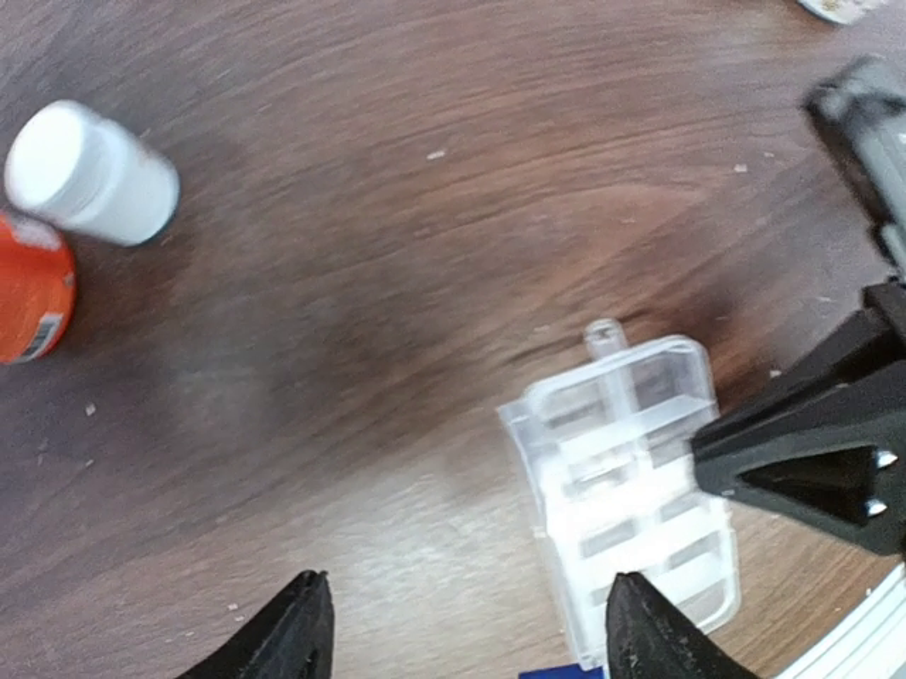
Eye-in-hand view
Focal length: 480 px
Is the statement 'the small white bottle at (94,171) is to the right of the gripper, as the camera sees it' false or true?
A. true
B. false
B.
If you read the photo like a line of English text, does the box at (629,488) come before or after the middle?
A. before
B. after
B.
